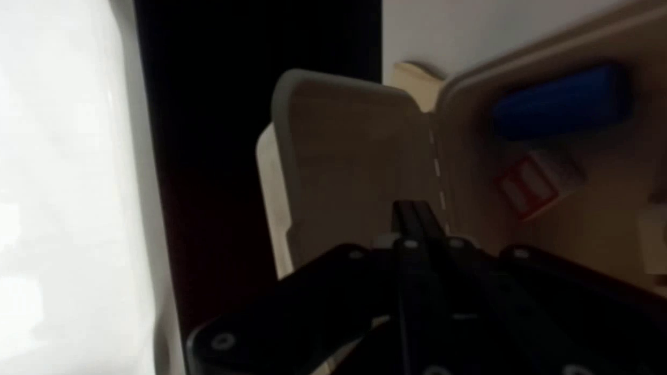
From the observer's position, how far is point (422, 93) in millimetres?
310

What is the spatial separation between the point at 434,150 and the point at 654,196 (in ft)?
0.391

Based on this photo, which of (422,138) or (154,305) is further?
(154,305)

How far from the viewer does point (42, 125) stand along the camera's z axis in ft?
2.313

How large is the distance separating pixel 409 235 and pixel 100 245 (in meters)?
0.825

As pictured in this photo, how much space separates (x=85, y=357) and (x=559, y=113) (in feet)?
3.146

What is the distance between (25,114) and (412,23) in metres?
0.705

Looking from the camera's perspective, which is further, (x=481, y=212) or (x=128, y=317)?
(x=128, y=317)

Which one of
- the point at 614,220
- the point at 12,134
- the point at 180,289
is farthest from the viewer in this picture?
the point at 180,289

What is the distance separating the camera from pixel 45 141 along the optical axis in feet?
2.333

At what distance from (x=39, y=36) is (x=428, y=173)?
74.7cm

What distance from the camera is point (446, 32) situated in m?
0.289

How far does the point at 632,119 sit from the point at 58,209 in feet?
2.831

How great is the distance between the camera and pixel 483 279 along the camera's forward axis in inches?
3.95

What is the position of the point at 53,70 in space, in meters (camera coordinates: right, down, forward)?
(-0.492, -0.206, 0.699)

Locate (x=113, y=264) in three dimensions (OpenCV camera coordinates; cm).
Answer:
(-45.0, 15.9, 80.8)

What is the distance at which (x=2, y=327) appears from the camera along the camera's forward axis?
28.72 inches

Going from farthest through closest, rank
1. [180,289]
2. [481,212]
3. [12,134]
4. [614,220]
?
1. [180,289]
2. [12,134]
3. [481,212]
4. [614,220]

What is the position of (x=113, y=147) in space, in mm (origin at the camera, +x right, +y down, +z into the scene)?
(-427, -78, 768)

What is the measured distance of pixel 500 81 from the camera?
240 mm

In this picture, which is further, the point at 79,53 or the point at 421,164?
the point at 79,53

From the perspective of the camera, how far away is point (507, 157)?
0.258m

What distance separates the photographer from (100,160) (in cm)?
76.2
